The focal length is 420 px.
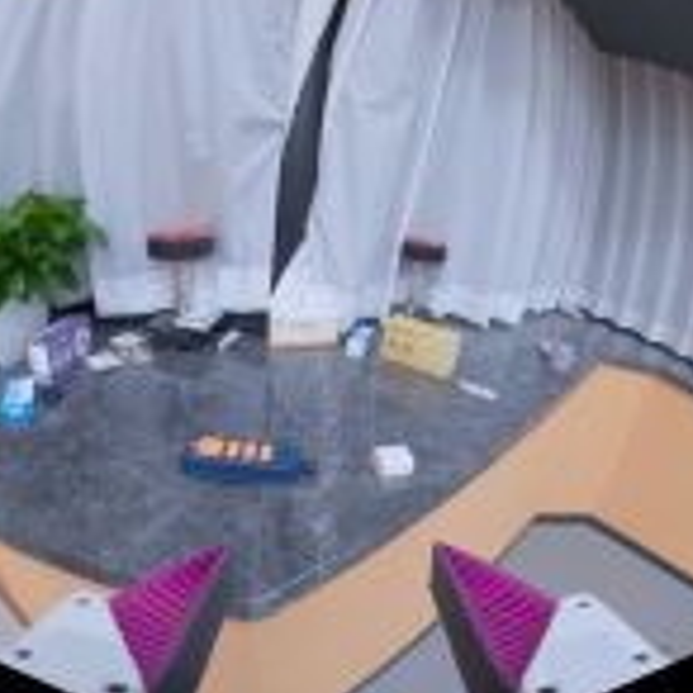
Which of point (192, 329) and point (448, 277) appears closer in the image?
point (192, 329)

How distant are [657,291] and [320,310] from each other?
5.718ft

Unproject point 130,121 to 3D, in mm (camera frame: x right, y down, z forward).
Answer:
(-475, -525, 736)

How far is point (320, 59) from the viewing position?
2.674 feet

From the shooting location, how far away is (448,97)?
100.7 centimetres

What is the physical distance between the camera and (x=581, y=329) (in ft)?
5.373

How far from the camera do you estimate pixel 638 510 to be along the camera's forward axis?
1482 millimetres

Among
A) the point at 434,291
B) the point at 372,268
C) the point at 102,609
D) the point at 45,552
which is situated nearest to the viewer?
the point at 102,609

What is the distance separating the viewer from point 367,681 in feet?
3.080

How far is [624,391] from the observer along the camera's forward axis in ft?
4.690

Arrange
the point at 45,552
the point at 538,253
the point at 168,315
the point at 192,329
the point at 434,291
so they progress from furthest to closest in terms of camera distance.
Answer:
1. the point at 538,253
2. the point at 434,291
3. the point at 168,315
4. the point at 192,329
5. the point at 45,552

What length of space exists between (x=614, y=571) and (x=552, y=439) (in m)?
0.902

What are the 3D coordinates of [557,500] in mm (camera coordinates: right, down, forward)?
(996, 692, 1662)

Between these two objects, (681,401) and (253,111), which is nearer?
(253,111)

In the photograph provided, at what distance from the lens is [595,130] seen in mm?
1528

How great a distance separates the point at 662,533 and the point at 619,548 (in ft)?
0.812

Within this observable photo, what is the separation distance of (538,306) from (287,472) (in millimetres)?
1507

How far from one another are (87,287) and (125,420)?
1.760ft

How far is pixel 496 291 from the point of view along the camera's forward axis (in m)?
1.316

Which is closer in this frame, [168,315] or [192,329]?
[192,329]

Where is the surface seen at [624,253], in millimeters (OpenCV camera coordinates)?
(1408, -514, 1730)

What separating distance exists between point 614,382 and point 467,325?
696mm

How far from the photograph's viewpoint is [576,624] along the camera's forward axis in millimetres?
77
